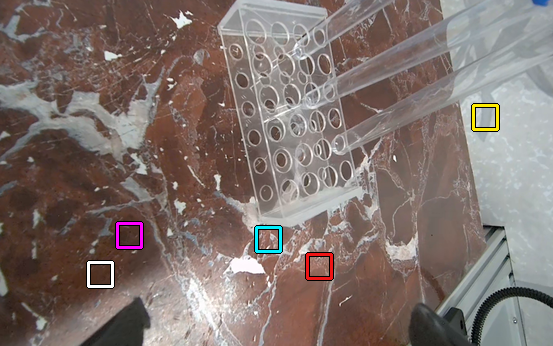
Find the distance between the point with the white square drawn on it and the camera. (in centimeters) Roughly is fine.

14 centimeters

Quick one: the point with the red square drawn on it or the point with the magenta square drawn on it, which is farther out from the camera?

the point with the red square drawn on it

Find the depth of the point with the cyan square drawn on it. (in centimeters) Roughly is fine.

20 centimeters

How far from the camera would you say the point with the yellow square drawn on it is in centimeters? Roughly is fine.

45 centimeters

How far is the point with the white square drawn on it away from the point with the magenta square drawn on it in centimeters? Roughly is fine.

2 centimeters

